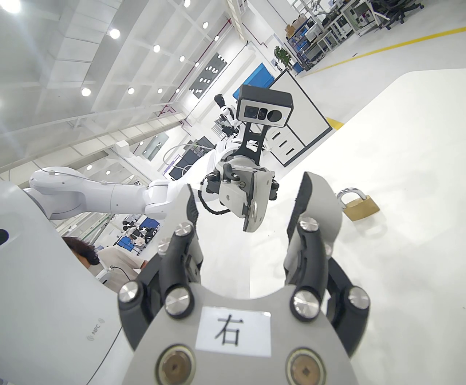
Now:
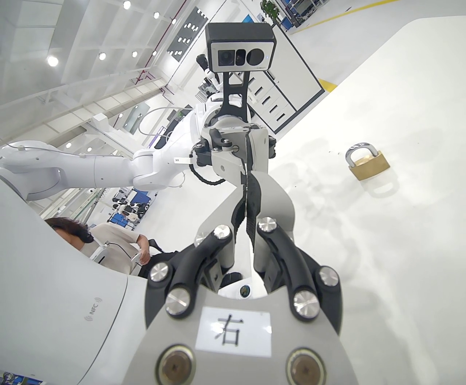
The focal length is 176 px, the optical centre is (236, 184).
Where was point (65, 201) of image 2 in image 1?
[77, 220]
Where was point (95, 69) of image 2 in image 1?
[123, 101]
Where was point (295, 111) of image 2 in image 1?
[304, 146]
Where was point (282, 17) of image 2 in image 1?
[293, 62]
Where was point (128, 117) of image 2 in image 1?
[148, 145]
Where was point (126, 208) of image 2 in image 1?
[134, 232]
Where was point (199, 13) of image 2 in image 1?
[220, 58]
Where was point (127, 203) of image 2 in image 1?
[136, 227]
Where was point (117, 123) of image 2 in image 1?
[137, 150]
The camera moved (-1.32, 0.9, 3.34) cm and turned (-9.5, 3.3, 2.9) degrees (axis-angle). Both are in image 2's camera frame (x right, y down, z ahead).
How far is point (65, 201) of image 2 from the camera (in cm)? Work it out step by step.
Same point in image 1: (77, 220)
Lens distortion: too large to triangulate
Depth by eye: about 439.5 cm
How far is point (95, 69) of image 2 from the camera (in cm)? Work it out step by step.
Same point in image 1: (123, 101)
Lens distortion: too large to triangulate
Depth by eye: about 368.3 cm
